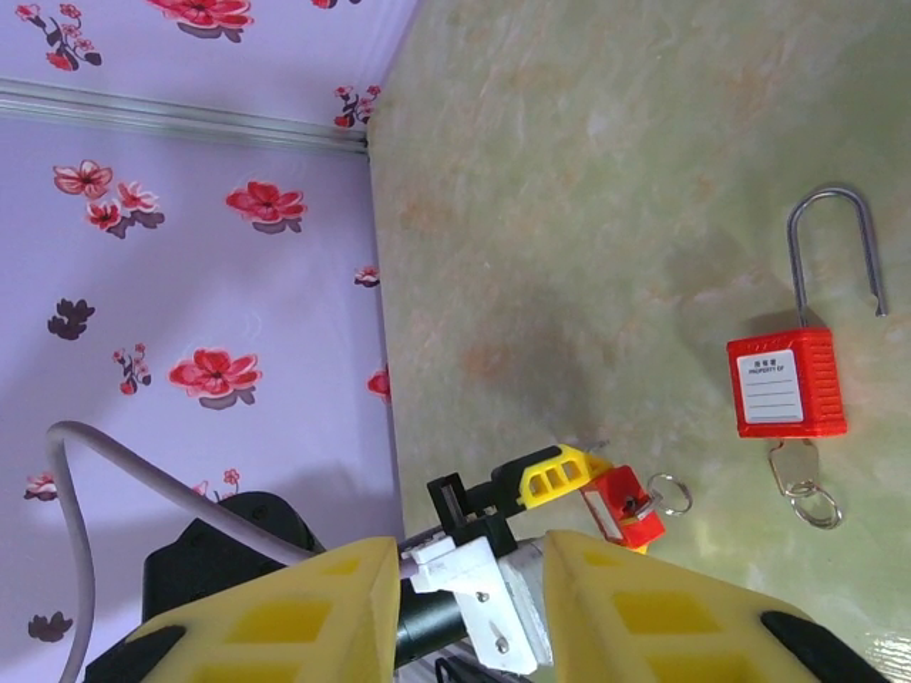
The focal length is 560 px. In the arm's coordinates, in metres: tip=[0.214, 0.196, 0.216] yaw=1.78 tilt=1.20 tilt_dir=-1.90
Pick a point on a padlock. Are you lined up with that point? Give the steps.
Padlock: at (783, 373)
Where the gripper would land if it went straight down: right of the picture
Offset right in the picture ≈ -0.072 m
Offset up in the picture ≈ 0.030 m
Picture right, in the arm's axes = (cos(yaw), sin(yaw)) = (cos(1.78), sin(1.78)) = (-0.208, 0.978)
Picture up, in the arm's axes = (-sin(yaw), cos(yaw)) = (-0.978, -0.208)
Move = offset right * picture right + offset up * picture up = -0.072 * (-0.208, 0.978) + 0.030 * (-0.978, -0.208) = (-0.014, -0.077) m
Target = tip + move = (0.214, 0.196) + (-0.014, -0.077) = (0.200, 0.119) m
Length of the move = sqrt((-0.014)^2 + (-0.077)^2) = 0.078 m
Lined up (within 0.02 m)? 0.078 >= 0.02, so no
